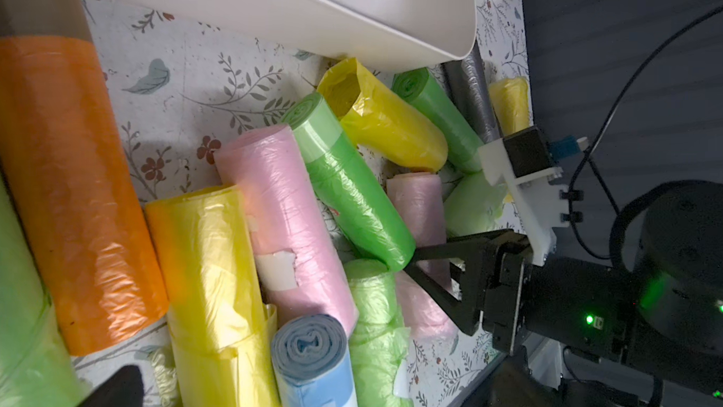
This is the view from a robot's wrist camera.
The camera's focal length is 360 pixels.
How far are the pincers' tips from the orange roll @ (66, 192)?
Answer: The straight-line distance between the gripper tips and the orange roll @ (66, 192) is 4.5 inches.
